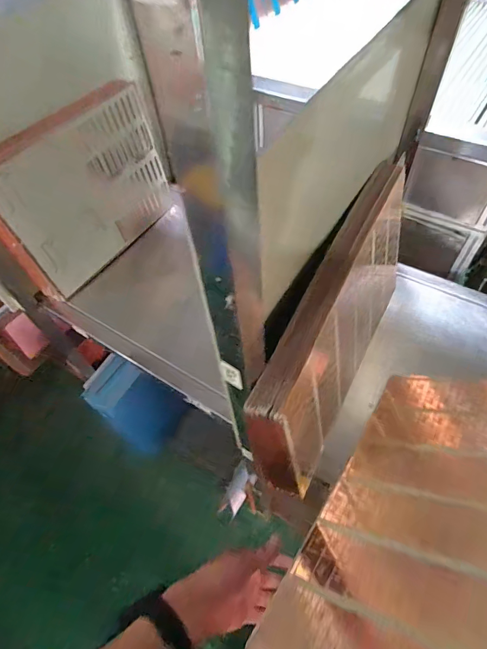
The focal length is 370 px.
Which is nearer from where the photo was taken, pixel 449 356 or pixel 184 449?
pixel 449 356

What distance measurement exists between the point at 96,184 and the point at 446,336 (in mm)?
878

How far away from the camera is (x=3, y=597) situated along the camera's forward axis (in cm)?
115.9

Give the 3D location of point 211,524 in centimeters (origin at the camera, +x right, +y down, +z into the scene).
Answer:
(-11.4, 71.7, 133.3)

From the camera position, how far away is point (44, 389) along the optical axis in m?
1.665

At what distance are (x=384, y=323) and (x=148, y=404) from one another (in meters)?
0.824

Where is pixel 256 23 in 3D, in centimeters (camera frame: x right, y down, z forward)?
(4.2, -95.4, 117.9)

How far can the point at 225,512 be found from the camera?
1.101 metres

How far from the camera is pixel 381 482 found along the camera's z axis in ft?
2.580

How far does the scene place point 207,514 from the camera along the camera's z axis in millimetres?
1342

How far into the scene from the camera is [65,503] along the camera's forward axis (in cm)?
132.5

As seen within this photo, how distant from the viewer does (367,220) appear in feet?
1.884

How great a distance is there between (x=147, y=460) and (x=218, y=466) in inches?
10.03

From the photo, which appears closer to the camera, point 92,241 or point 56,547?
point 92,241

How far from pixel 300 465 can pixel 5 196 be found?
0.739m

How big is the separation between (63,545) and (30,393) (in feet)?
2.287

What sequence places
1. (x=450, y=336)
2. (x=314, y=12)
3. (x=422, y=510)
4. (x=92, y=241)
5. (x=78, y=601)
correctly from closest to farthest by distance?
1. (x=422, y=510)
2. (x=450, y=336)
3. (x=92, y=241)
4. (x=78, y=601)
5. (x=314, y=12)

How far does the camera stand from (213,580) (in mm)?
480

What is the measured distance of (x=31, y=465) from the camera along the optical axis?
1.612 metres

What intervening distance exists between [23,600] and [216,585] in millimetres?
1089

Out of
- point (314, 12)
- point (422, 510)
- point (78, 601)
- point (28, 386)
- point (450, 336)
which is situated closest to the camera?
point (422, 510)

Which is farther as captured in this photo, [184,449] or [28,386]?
[28,386]

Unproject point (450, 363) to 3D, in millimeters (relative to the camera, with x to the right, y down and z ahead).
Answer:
(445, 85, 801)
